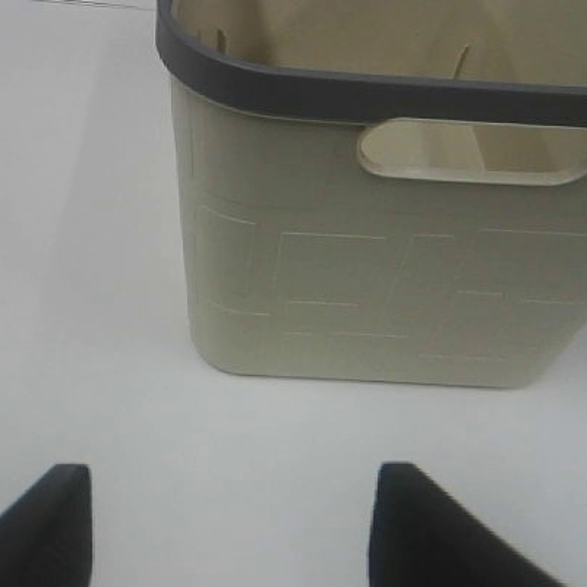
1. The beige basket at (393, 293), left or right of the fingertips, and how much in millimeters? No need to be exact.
Around 83mm to the right.
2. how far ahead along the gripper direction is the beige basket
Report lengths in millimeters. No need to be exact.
That'd be 235mm.
